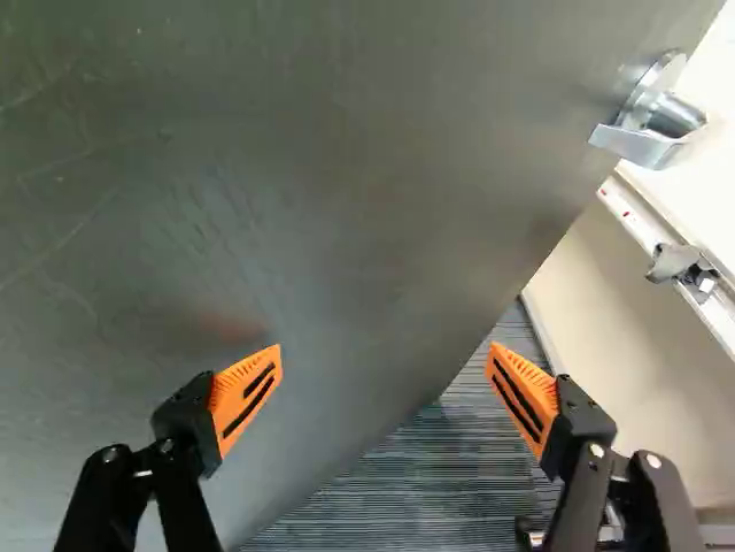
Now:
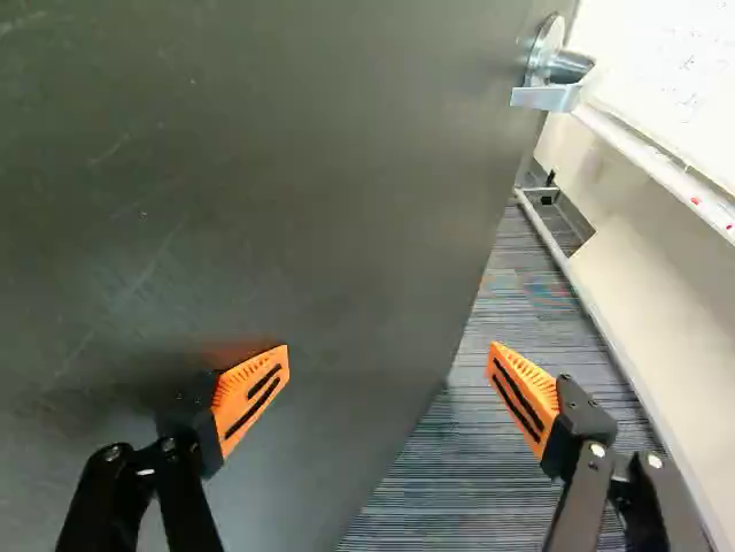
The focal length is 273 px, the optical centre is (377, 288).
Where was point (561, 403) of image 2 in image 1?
on the gripper
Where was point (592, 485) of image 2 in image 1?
on the gripper
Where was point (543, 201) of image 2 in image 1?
hidden
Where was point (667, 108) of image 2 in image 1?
hidden
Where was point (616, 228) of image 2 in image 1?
hidden
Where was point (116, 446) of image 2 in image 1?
on the gripper
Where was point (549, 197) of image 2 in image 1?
hidden
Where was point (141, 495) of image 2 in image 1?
on the gripper
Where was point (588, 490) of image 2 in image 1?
on the gripper
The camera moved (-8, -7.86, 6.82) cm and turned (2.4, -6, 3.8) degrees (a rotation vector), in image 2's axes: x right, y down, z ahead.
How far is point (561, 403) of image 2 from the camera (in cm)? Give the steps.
In image 1: it moves with the camera, so can't triangulate
Estimated depth ≈ 11.9 cm
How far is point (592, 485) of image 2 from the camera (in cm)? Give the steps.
In image 1: it moves with the camera, so can't triangulate
Estimated depth ≈ 8.9 cm
